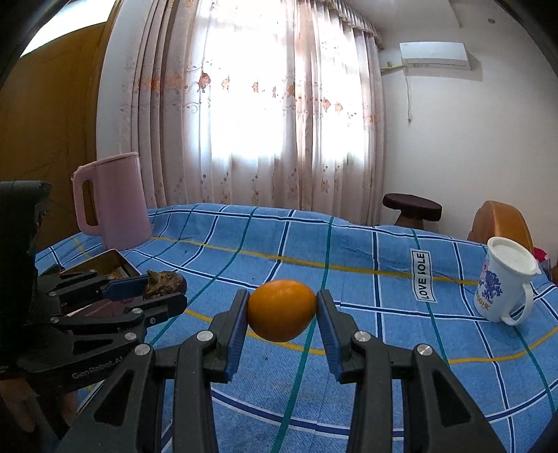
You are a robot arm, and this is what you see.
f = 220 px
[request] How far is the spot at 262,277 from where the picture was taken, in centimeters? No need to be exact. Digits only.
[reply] 31
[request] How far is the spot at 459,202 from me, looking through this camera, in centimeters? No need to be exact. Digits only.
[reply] 161
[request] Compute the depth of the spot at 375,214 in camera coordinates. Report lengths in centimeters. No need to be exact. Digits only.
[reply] 227
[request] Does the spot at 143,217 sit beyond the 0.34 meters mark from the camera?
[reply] yes
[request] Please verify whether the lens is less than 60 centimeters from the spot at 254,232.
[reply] yes
